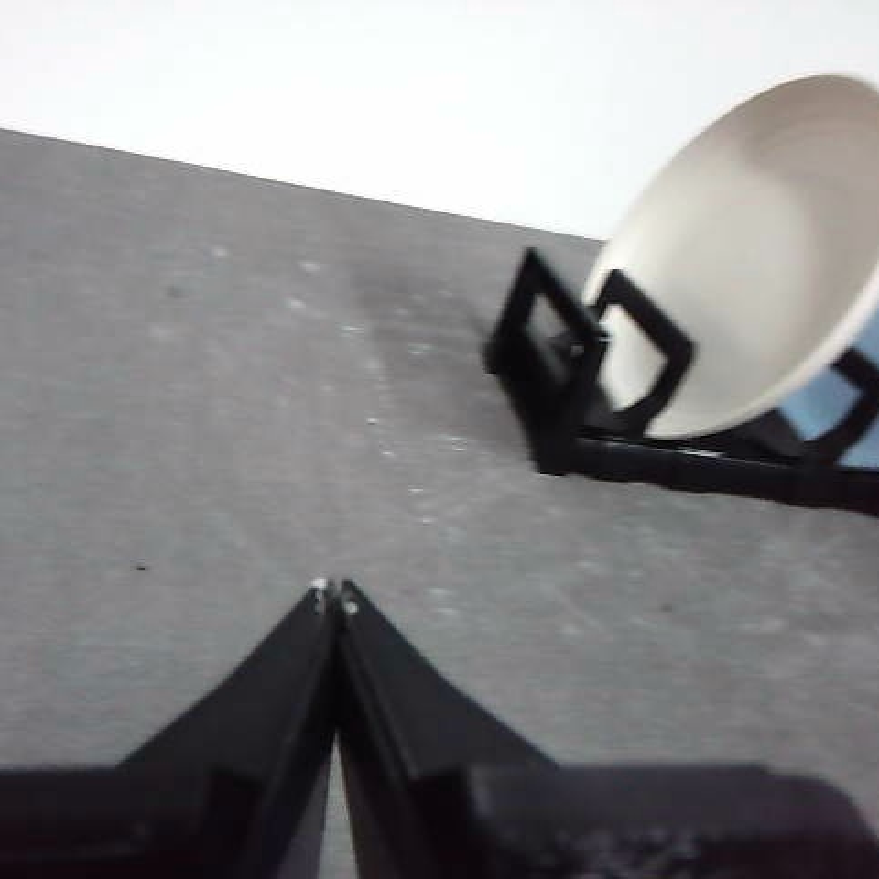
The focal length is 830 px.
From the wrist cam's point of view, where is the yellow plate seen at (751, 257) relative to the gripper's aim, horizontally and vertically? Reply in plain English.

Shift 22.9 centimetres right and 0.6 centimetres up.

Please find the distance between the black plate rack seen at (596, 374) and the gripper's fingertips. Reply in plain English.

Around 31.2 centimetres to the black plate rack seen at (596, 374).

After going 50 centimetres forward, am I still short of the yellow plate seen at (751, 257)? Answer yes or no.

No.

